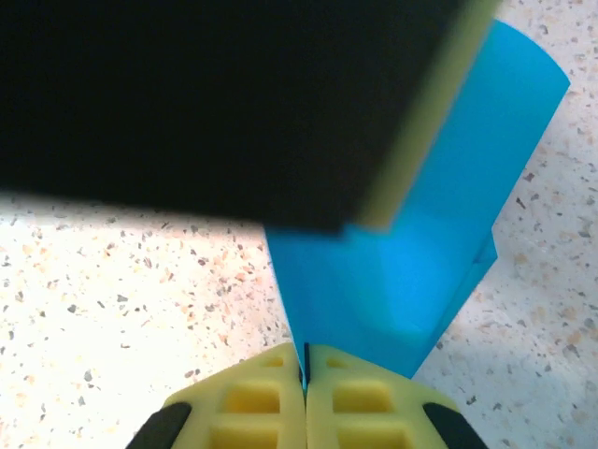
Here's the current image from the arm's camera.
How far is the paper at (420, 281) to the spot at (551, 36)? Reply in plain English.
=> I'd say 0.109 m.
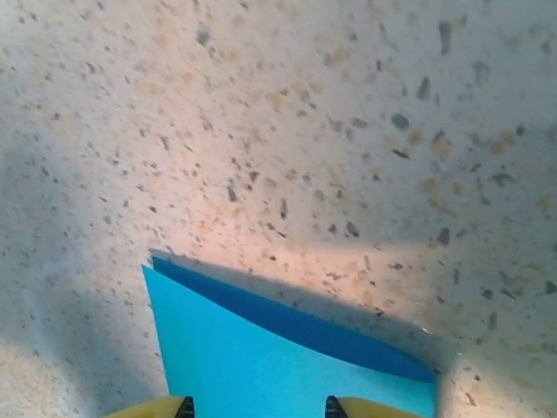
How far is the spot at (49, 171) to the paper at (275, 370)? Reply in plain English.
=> I'd say 0.115 m.
